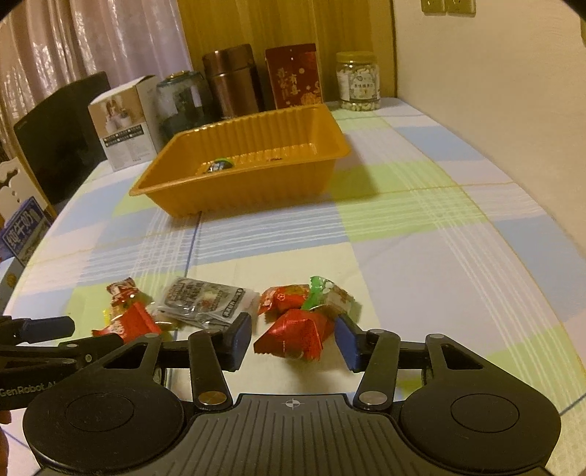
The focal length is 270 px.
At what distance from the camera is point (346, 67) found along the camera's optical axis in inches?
19.19

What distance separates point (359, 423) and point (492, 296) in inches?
8.57

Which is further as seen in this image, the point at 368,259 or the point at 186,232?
the point at 186,232

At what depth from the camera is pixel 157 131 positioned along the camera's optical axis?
0.51 metres

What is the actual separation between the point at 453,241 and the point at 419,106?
0.46 meters

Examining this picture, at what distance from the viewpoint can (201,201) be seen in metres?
0.32

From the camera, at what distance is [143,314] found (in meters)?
0.22

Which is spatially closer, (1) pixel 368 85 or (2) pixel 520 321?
(2) pixel 520 321

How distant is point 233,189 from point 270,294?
0.15m

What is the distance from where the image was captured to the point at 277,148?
443 millimetres

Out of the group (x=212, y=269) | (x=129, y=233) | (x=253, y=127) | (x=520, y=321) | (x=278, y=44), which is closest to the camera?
(x=520, y=321)

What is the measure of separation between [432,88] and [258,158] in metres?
0.41

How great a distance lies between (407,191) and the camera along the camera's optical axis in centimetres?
31.4

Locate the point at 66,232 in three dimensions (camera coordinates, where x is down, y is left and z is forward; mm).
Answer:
(-38, 424, 377)

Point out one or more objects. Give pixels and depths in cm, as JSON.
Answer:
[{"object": "smaller red packet", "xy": [282, 298], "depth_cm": 20.5}, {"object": "green-ended wrapped sweet", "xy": [330, 295], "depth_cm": 19.4}, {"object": "shiny red foil candy", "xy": [291, 335], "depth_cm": 16.0}]

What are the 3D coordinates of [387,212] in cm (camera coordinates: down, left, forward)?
(-4.6, -10.4, 29.1)

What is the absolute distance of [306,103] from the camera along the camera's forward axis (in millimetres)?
532

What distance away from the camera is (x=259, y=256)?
0.892ft
